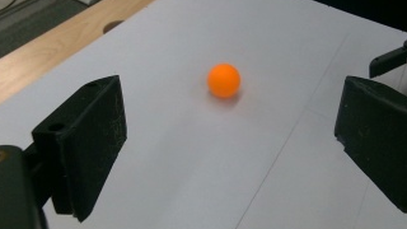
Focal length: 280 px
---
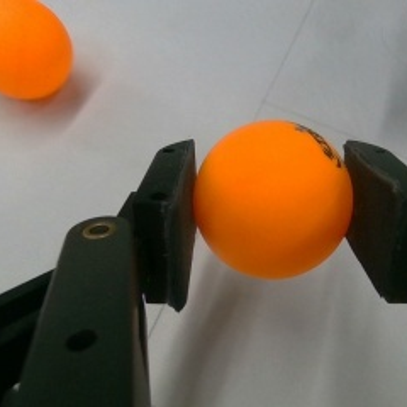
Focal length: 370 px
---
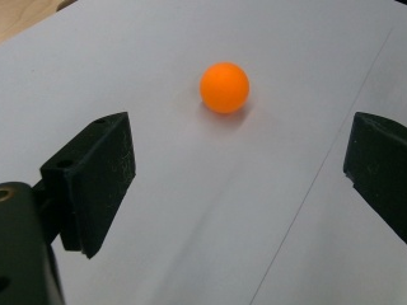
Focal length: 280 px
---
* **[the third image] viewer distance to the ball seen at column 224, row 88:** 20.6 centimeters
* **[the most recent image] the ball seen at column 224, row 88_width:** 3.8 centimeters
